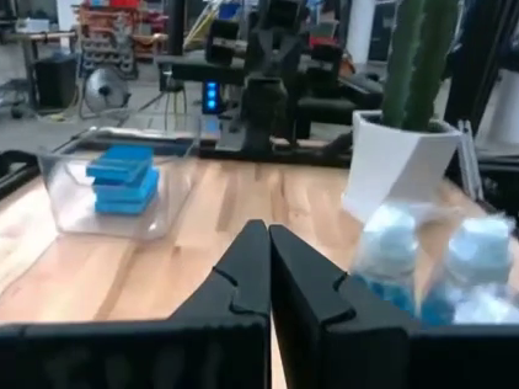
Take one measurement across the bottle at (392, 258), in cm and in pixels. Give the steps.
Actual span ~ 3.2 cm
Edges: (355, 257), (414, 260)
Span in pixels = sqrt((414 - 355)**2 + (260 - 257)**2) = 59 px
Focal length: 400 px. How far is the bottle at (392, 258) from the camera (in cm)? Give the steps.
Depth = focal length * actual span / span in pixels = 400 * 3.2 / 59 = 21.7 cm
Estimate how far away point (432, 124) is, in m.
0.528
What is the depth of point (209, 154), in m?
0.719
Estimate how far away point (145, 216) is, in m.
0.506
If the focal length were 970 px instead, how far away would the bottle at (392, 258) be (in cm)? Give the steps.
Depth = focal length * actual span / span in pixels = 970 * 3.2 / 59 = 52.6 cm
